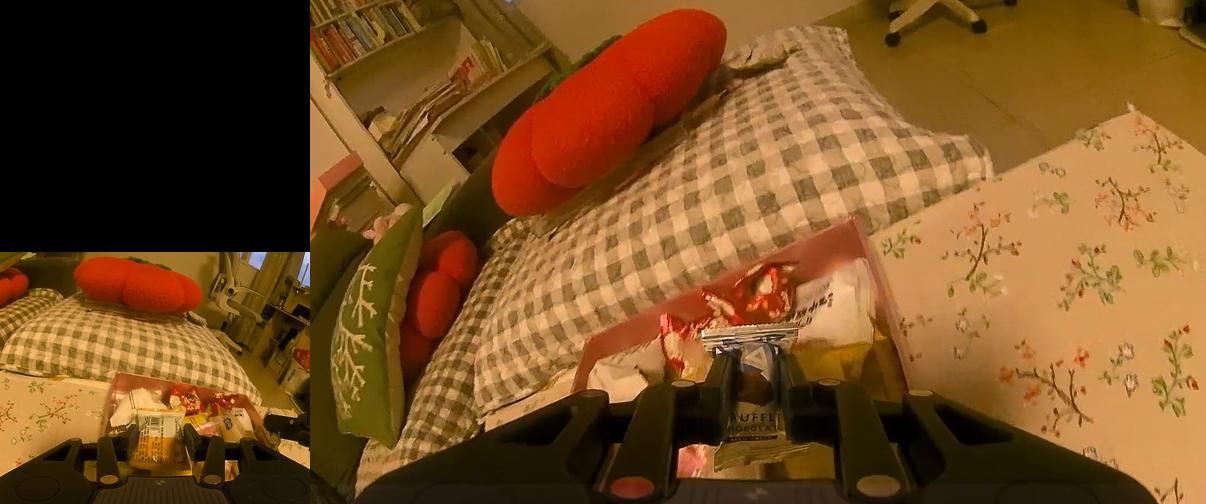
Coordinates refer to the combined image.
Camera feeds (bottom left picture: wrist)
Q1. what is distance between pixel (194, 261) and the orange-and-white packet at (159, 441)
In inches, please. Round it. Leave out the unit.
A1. 84

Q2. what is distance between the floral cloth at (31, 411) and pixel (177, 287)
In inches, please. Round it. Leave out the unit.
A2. 15

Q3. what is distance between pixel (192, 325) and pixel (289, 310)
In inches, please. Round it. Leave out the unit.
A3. 85

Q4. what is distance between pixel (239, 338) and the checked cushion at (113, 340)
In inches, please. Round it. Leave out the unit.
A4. 83

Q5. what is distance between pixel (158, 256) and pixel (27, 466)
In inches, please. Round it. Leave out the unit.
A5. 83

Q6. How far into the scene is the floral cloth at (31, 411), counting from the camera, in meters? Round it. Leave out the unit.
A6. 0.20

